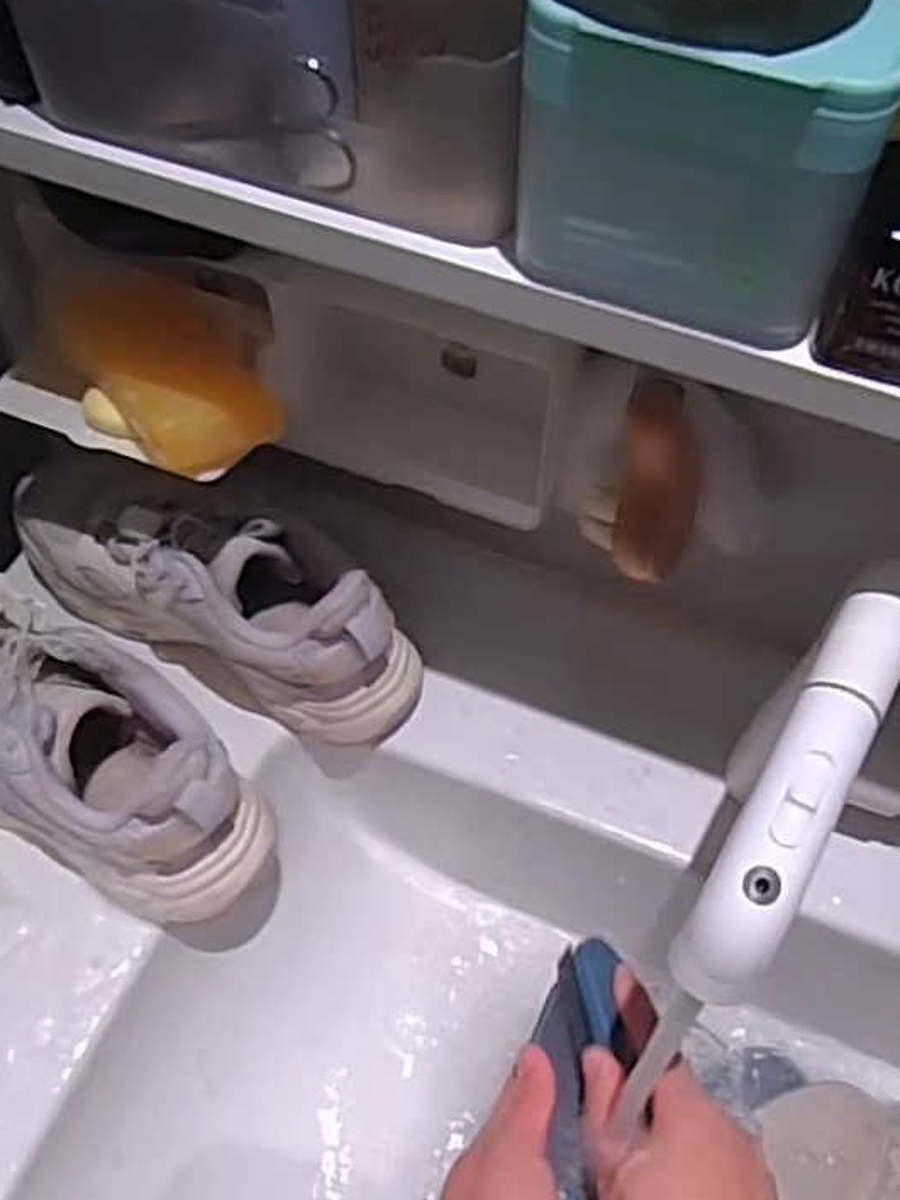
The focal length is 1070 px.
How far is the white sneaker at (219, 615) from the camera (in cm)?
56.4
